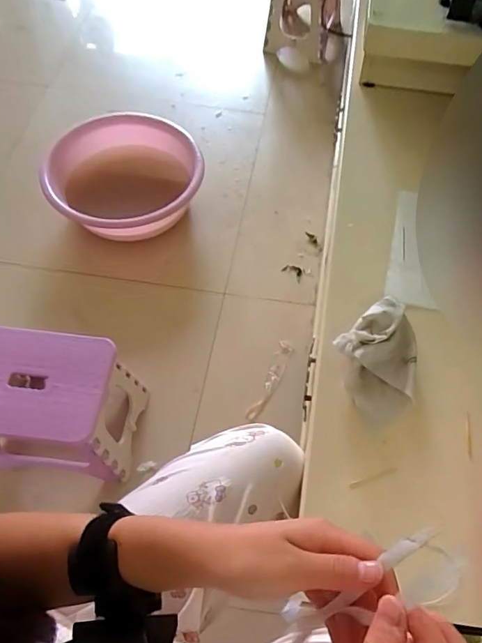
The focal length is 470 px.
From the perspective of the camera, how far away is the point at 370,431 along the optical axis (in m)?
0.55

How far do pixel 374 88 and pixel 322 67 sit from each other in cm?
59.8

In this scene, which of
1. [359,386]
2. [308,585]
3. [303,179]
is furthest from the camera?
[303,179]

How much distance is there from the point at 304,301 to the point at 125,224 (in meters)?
0.40

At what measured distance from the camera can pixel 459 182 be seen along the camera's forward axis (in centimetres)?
77.8

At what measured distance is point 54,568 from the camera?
1.075ft

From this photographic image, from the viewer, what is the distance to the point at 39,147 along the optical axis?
4.278 ft

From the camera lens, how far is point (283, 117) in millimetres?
1353

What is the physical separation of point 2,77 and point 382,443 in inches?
57.74

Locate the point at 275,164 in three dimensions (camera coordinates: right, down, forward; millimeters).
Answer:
(93, -393, 1268)

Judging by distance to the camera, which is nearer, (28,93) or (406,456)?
(406,456)

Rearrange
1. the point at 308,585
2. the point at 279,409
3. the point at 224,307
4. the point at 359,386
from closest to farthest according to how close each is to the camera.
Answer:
the point at 308,585, the point at 359,386, the point at 279,409, the point at 224,307

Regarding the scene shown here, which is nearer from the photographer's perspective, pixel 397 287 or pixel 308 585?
pixel 308 585

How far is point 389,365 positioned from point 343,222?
41.8 centimetres

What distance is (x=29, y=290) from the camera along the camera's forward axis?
1.06m

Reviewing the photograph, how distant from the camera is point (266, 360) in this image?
94.9cm

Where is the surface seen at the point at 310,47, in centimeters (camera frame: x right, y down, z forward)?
(20.8, -78.2, 147.7)

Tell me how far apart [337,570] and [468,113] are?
741 mm

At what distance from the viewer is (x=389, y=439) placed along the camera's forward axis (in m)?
0.54

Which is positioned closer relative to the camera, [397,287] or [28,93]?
[397,287]

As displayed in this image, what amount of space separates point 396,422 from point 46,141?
1.17 metres

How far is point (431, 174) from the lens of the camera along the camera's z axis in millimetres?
799

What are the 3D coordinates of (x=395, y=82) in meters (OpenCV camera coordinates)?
(0.286, -0.429, 0.909)
